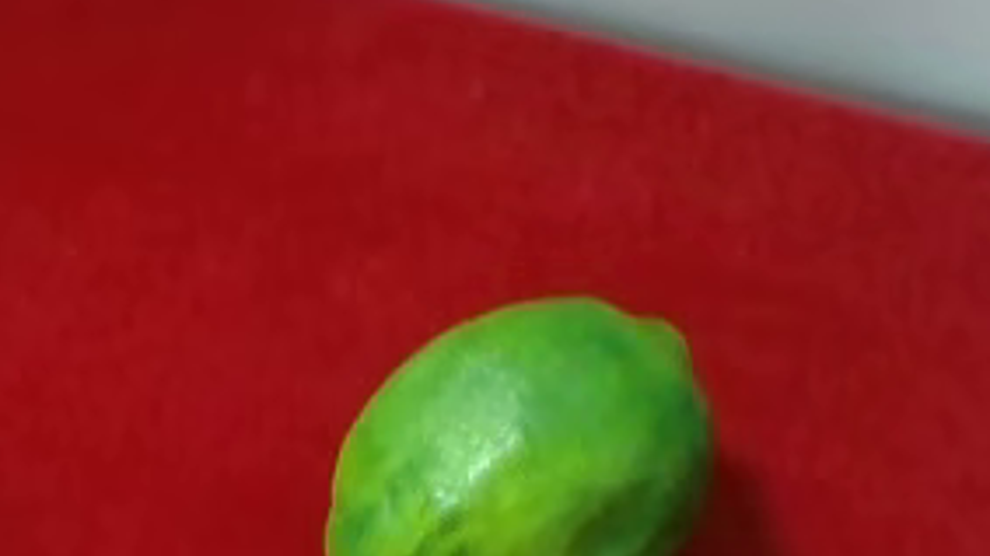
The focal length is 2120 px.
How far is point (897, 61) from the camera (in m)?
0.566
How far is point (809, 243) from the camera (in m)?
0.528
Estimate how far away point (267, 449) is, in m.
0.480
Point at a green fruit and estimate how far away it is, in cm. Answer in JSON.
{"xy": [526, 470], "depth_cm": 41.4}
